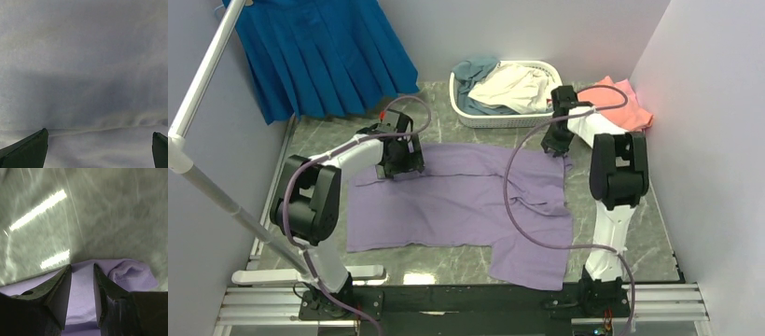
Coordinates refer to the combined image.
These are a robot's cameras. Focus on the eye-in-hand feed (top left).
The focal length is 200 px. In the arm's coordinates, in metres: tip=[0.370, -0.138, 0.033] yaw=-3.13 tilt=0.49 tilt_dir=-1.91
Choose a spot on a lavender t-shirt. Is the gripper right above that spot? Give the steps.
Lavender t-shirt: pixel (108, 66)
Spot straight below the gripper: (96, 124)
Offset right in the image ≈ 0.010 m
Offset up in the image ≈ 0.049 m
Image right, in the arm's axes = (cos(yaw), sin(yaw)) = (cos(-3.13), sin(-3.13)) = (-1.000, -0.012)
Image up, in the arm's axes = (-sin(yaw), cos(yaw)) = (0.012, -1.000)
Move = offset right × image right + offset up × image up = 0.010 × (-1.000, -0.012) + 0.049 × (0.012, -1.000) = (-0.009, -0.049) m
Target = tip + move = (0.370, -0.138) + (-0.009, -0.049) = (0.361, -0.187) m
Length of the move = √((-0.009)² + (-0.049)²) = 0.050 m
Lined up (within 0.02 m)? 0.050 ≥ 0.02, so no
